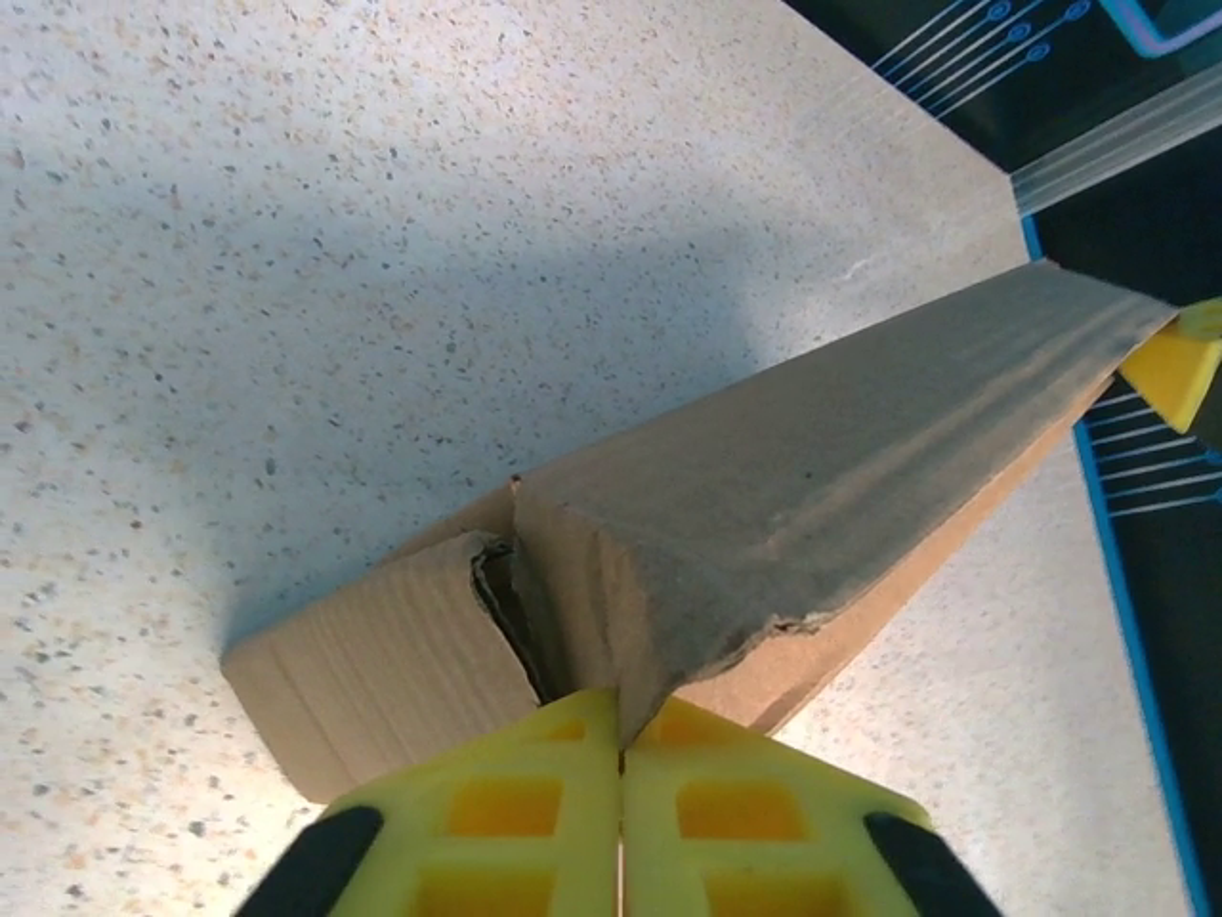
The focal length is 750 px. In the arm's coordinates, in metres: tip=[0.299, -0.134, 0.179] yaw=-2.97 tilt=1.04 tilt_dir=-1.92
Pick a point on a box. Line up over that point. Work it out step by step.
Box: pixel (820, 478)
Where the gripper would land: (321, 733)
Gap right in the picture ≈ 0.028 m
Gap up in the picture ≈ 0.036 m
Picture right, in the arm's axes = (cos(yaw), sin(yaw)) = (cos(-2.97), sin(-2.97)) = (-0.985, -0.171)
Picture up, in the arm's axes = (-sin(yaw), cos(yaw)) = (0.171, -0.985)
Move = gap right * picture right + gap up * picture up = 0.028 * (-0.985, -0.171) + 0.036 * (0.171, -0.985) = (-0.021, -0.040) m
Target = tip + move = (0.299, -0.134) + (-0.021, -0.040) = (0.278, -0.174) m
Distance to move = sqrt((-0.021)^2 + (-0.040)^2) = 0.045 m
Already lined up (within 0.02 m)? 0.045 >= 0.02, so no
